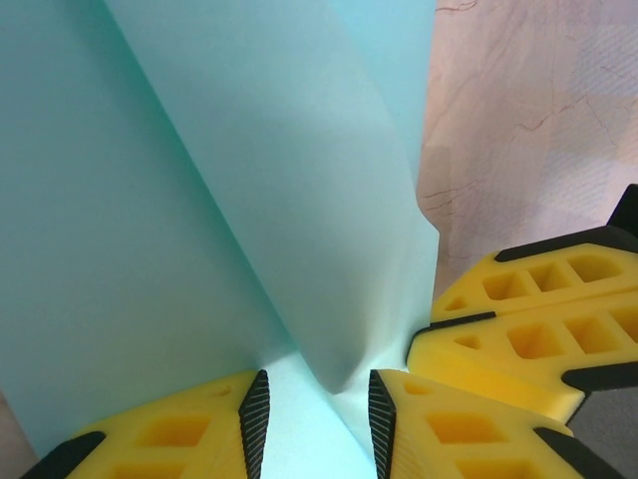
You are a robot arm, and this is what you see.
Range to the spot at [502, 66]? Tell me briefly.
=> About 11.9 cm.
Give me the depth of the spot at [235, 190]. Tell me briefly.
=> Around 6.9 cm.
please estimate depth for the spot at [62, 376]
Answer in a sentence.
=> That's 6.1 cm.
